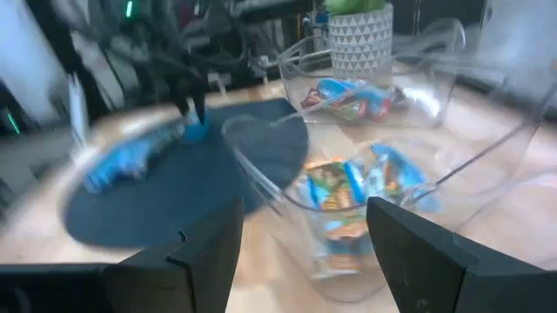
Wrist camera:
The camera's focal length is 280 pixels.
Am I right that the point at [47, 256] is closer to the camera than the point at [78, 41], or not? (yes/no) Yes
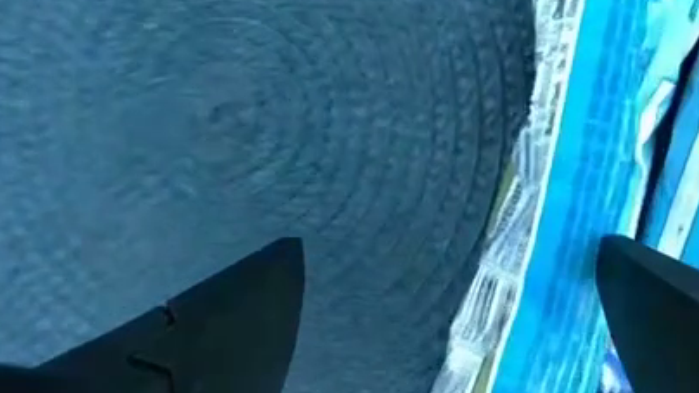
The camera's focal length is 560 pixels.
Am I right that the point at [365, 281] is closer to the camera than the point at [663, 329], or not? (yes/no) No
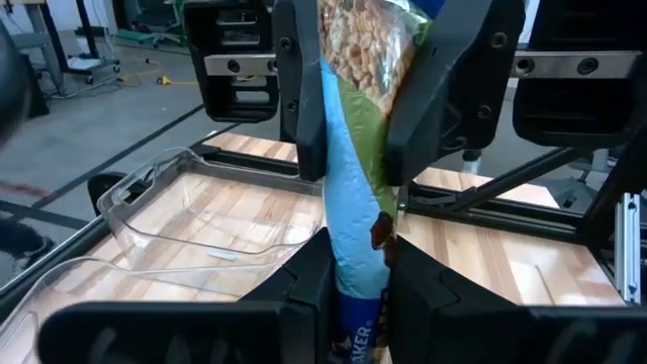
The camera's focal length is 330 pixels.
Am I right that the point at [591, 274] is closer to the camera than the point at [357, 189], or not? (yes/no) No
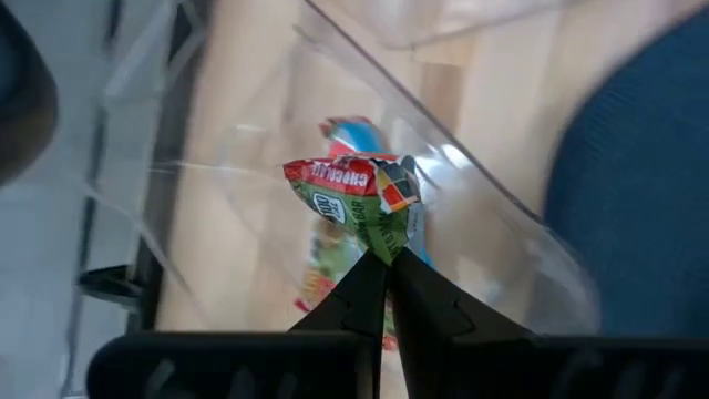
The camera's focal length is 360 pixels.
Am I right that the point at [540, 105] is closer to the camera than the point at [149, 108], or not? (yes/no) Yes
